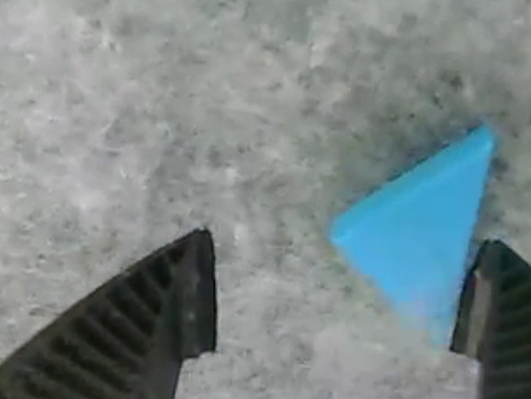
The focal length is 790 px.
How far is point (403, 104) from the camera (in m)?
0.139
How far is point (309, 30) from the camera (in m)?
0.134
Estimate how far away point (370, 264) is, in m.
0.145
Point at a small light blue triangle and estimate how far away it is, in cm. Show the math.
Location: (420, 221)
Opposite edges: (350, 208), (473, 237)
Span in pixels = √((473 − 350)² + (237 − 208)²) = 126 px
Physical span ≈ 2.2 cm
Distance from the camera = focal length × physical span / span in pixels = 790 × 2.2 / 126 = 13.8 cm
